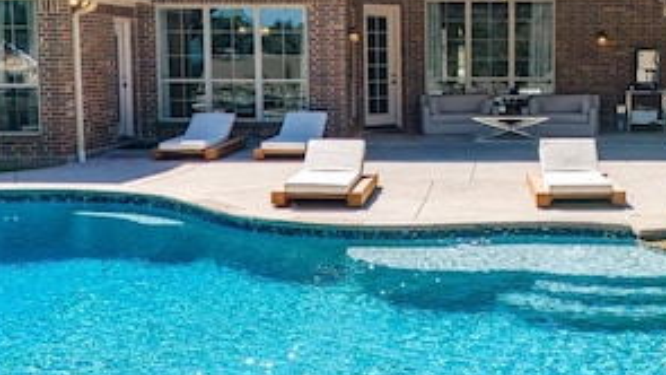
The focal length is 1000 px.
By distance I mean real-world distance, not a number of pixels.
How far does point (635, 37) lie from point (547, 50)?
5.78 feet

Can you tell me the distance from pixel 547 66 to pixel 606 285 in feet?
37.3

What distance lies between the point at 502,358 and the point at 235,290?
9.95 ft

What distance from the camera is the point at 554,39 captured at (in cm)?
1945

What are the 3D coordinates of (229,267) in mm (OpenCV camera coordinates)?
(-1002, 787, 10199)

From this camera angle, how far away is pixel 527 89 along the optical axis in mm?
19723

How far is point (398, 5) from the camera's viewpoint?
64.4 ft

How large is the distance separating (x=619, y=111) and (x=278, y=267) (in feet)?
35.6

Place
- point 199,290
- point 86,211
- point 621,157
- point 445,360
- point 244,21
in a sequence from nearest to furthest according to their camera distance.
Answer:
point 445,360
point 199,290
point 86,211
point 621,157
point 244,21

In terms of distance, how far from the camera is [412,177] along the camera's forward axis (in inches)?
553

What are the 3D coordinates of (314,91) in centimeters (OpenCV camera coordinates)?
(-30, -171, 1809)

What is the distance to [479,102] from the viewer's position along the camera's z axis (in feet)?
61.6

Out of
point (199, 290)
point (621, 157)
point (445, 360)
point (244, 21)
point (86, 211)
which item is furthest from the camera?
point (244, 21)

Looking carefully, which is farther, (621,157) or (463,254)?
(621,157)

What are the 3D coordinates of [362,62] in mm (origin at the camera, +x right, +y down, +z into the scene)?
(573, -2407, 19345)

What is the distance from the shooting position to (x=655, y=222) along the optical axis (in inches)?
410

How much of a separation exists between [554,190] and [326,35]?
7409 mm

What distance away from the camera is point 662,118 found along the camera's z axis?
62.4ft

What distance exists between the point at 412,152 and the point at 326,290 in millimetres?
7561

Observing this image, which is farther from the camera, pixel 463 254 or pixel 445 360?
pixel 463 254

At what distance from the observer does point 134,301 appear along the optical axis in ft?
30.2

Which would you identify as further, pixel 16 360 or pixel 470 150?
pixel 470 150

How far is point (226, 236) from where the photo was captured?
37.3ft
